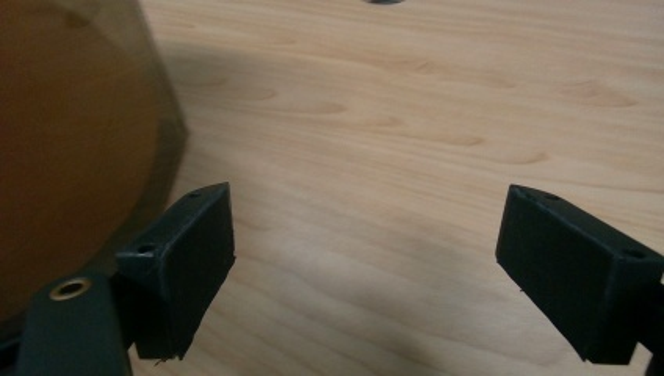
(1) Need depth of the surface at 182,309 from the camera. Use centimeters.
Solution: 7.0 centimeters
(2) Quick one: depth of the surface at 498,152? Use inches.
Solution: 7.4 inches
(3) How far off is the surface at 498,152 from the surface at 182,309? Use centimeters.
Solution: 17.6 centimeters
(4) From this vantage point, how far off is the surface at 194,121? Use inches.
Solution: 8.6 inches
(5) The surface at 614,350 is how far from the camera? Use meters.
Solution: 0.066 meters
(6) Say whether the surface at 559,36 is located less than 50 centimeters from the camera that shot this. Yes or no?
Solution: yes
